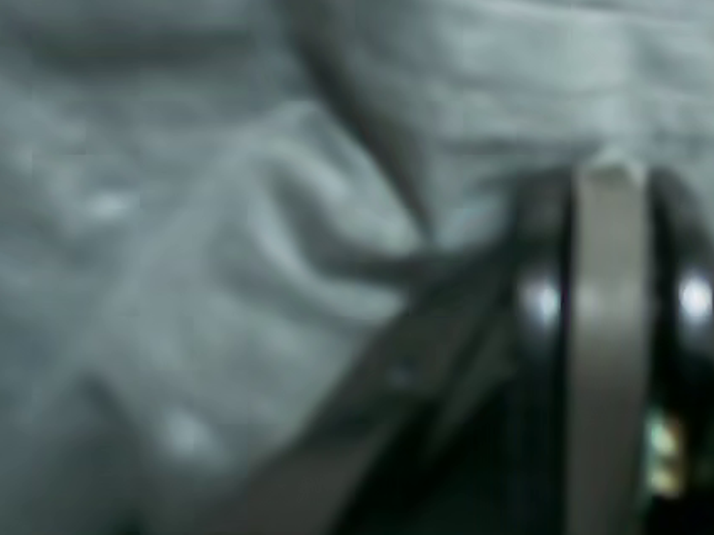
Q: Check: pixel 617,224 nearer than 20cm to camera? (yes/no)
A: yes
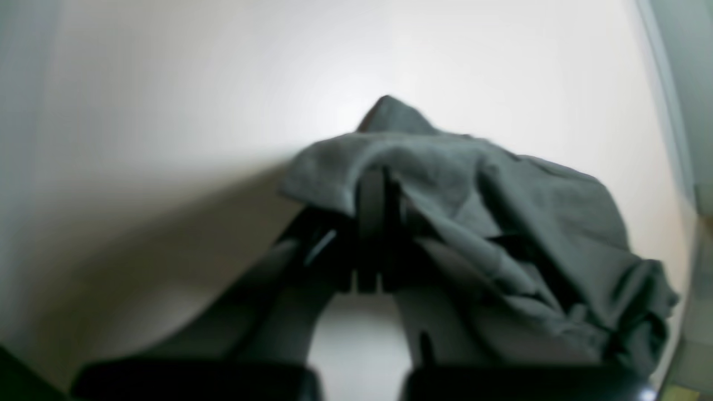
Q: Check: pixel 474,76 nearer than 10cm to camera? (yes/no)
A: no
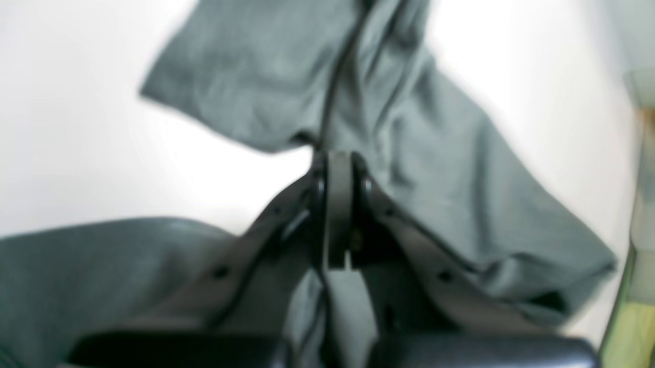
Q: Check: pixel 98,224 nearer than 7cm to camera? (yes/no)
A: no
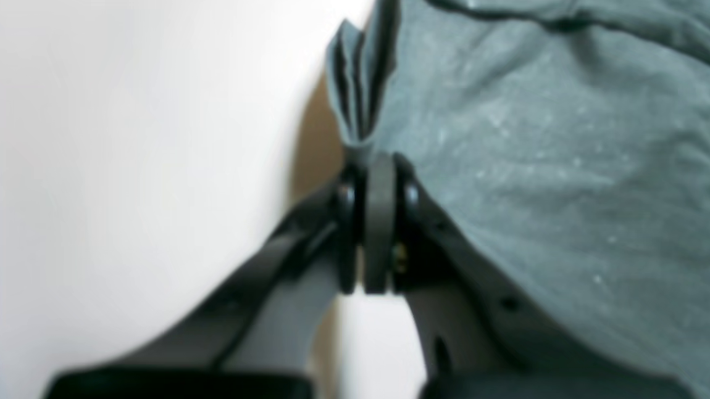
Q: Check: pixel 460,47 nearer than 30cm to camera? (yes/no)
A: yes
